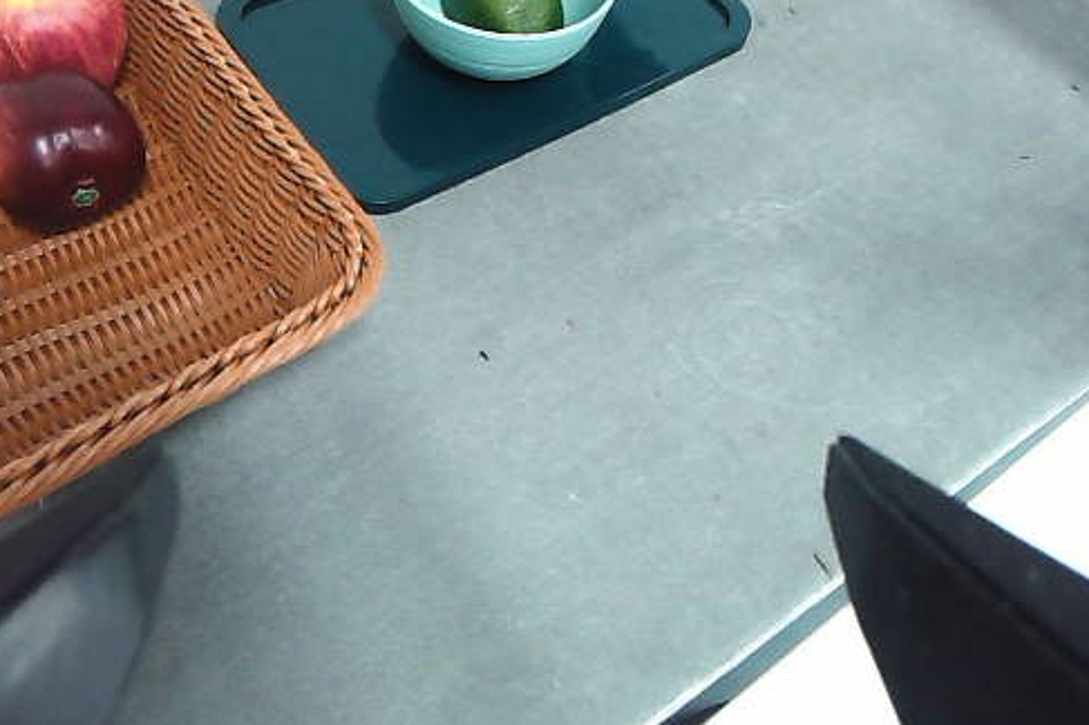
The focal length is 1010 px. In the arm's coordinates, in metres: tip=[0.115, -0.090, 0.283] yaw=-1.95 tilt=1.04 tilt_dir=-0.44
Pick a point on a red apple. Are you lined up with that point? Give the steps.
Red apple: at (41, 7)
Spot straight below the gripper: below the image
Error right in the image: about -0.176 m
Error up in the image: about 0.283 m
Image right, in the arm's axes = (cos(yaw), sin(yaw)) = (cos(-1.95), sin(-1.95)) = (-0.370, -0.929)
Image up, in the arm's axes = (-sin(yaw), cos(yaw)) = (0.929, -0.370)
Move = error right * image right + error up * image up = -0.176 * (-0.370, -0.929) + 0.283 * (0.929, -0.370) = (0.328, 0.059) m
New position = tip + move = (0.115, -0.090) + (0.328, 0.059) = (0.443, -0.031) m
Length of the move = sqrt(0.328^2 + 0.059^2) = 0.333 m
Lined up (within 0.02 m)? 0.333 >= 0.02, so no
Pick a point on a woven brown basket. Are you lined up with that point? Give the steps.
Woven brown basket: at (224, 271)
Spot straight below the gripper: below the image
Error right in the image: about -0.099 m
Error up in the image: about 0.205 m
Image right, in the arm's axes = (cos(yaw), sin(yaw)) = (cos(-1.95), sin(-1.95)) = (-0.370, -0.929)
Image up, in the arm's axes = (-sin(yaw), cos(yaw)) = (0.929, -0.370)
Move = error right * image right + error up * image up = -0.099 * (-0.370, -0.929) + 0.205 * (0.929, -0.370) = (0.227, 0.016) m
New position = tip + move = (0.115, -0.090) + (0.227, 0.016) = (0.342, -0.074) m
Length of the move = sqrt(0.227^2 + 0.016^2) = 0.228 m
Lined up (within 0.02 m)? 0.228 >= 0.02, so no
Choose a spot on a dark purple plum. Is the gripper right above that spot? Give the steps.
Dark purple plum: at (57, 151)
Spot straight below the gripper: below the image
Error right in the image: about -0.159 m
Error up in the image: about 0.221 m
Image right, in the arm's axes = (cos(yaw), sin(yaw)) = (cos(-1.95), sin(-1.95)) = (-0.370, -0.929)
Image up, in the arm's axes = (-sin(yaw), cos(yaw)) = (0.929, -0.370)
Move = error right * image right + error up * image up = -0.159 * (-0.370, -0.929) + 0.221 * (0.929, -0.370) = (0.264, 0.066) m
New position = tip + move = (0.115, -0.090) + (0.264, 0.066) = (0.379, -0.024) m
Length of the move = sqrt(0.264^2 + 0.066^2) = 0.272 m
Lined up (within 0.02 m)? 0.272 >= 0.02, so no
